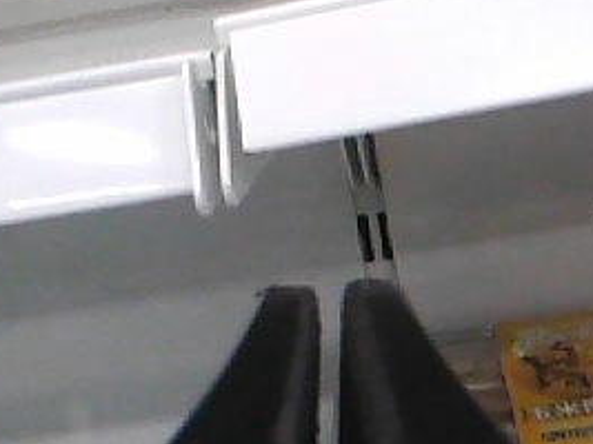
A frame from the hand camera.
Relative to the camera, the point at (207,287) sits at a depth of 65.3 centimeters.
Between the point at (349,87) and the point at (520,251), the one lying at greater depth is the point at (520,251).
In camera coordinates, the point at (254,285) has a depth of 64.9 centimeters.
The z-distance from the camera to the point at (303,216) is 63.2 centimeters.
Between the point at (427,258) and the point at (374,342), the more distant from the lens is the point at (427,258).
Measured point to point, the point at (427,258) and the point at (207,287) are 13.0 centimeters apart.
